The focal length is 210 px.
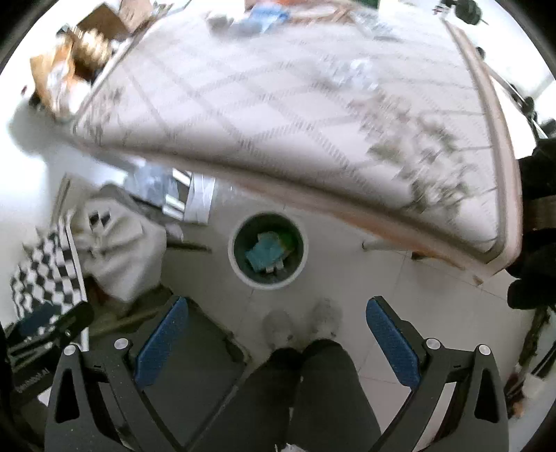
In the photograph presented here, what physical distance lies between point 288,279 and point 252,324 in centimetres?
38.6

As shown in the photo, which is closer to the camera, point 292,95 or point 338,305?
point 292,95

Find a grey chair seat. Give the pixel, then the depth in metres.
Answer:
(195, 376), 0.551 metres

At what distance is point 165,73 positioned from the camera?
252mm

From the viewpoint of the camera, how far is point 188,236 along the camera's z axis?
979mm

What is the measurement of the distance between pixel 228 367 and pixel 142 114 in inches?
32.05

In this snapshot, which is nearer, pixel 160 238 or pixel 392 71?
pixel 392 71

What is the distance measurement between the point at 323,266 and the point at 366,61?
773mm

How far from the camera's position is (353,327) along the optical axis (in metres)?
0.830

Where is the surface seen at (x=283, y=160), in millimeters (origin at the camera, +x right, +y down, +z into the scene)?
(8, -76, 210)

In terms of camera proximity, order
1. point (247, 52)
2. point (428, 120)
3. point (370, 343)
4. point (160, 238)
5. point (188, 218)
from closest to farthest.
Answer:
1. point (428, 120)
2. point (247, 52)
3. point (160, 238)
4. point (370, 343)
5. point (188, 218)

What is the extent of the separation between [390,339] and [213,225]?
95.5 centimetres

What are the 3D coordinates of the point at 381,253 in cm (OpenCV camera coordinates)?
(46.1, 7.6, 85.2)

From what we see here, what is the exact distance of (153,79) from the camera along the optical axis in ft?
0.837

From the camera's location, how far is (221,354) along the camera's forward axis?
744mm

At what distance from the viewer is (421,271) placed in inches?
32.07

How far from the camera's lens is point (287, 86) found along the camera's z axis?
21.4 centimetres

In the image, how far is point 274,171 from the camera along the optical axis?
0.219 meters
